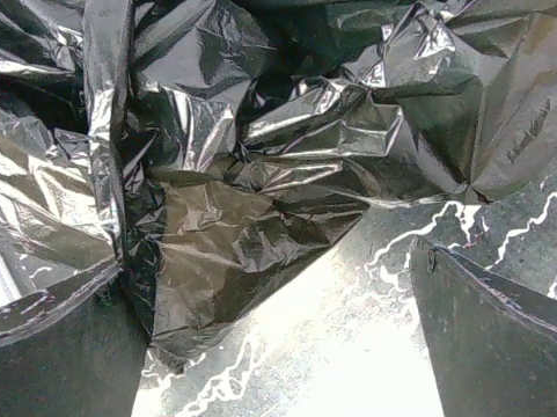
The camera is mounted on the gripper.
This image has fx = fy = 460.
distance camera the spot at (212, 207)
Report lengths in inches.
That's 5.1in.
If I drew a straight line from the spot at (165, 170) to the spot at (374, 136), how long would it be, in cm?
Straight line: 5.5cm.
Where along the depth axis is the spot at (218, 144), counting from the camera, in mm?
About 113mm.
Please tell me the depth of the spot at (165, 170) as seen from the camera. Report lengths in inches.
Its depth is about 4.7in.
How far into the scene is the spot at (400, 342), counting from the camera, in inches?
Its depth is about 14.0in.
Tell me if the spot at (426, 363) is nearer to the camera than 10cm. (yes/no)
No
